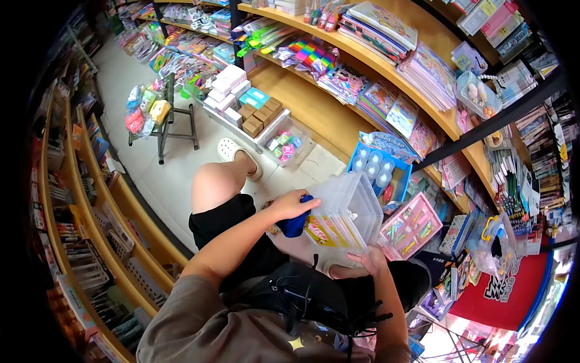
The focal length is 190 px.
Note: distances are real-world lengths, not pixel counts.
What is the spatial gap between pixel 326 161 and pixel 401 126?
46.7 centimetres

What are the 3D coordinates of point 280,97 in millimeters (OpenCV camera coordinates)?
(-107, -435, 881)

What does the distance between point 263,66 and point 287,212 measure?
2.941 feet

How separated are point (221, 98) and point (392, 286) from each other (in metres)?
0.960

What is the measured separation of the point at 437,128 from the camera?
2.074 feet

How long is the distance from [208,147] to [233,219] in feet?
2.114

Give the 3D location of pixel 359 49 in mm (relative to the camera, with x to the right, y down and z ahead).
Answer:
(167, -377, 410)

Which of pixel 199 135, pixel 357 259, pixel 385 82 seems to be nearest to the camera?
pixel 357 259

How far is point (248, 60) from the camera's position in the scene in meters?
0.886

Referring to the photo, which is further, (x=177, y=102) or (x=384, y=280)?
(x=177, y=102)

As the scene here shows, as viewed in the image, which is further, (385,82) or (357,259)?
(385,82)

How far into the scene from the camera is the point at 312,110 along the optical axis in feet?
2.909

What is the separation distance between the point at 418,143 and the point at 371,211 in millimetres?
295

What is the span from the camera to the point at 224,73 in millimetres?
712

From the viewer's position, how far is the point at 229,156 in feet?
2.593

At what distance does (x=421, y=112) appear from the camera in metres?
0.602

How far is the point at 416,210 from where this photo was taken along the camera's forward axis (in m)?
0.704

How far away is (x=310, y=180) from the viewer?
0.924 metres

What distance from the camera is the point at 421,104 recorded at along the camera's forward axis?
0.425 metres

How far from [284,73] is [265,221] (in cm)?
84.8

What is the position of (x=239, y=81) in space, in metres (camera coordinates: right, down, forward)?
(-0.289, -0.470, 0.749)

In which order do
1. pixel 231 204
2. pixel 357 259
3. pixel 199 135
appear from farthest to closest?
pixel 199 135 → pixel 357 259 → pixel 231 204

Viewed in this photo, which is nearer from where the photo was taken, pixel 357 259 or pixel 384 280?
pixel 384 280
